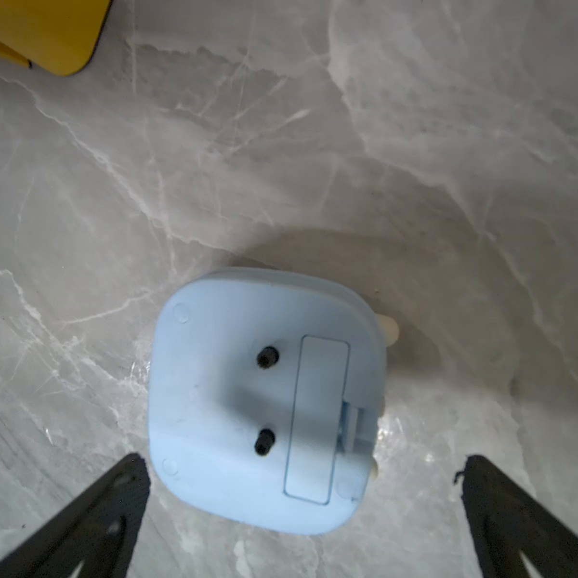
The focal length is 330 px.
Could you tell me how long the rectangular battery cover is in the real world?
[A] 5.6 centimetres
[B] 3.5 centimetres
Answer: A
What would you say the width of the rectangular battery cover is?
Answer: 1.7 centimetres
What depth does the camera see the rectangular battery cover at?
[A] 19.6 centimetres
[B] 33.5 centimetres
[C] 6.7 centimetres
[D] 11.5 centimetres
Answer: D
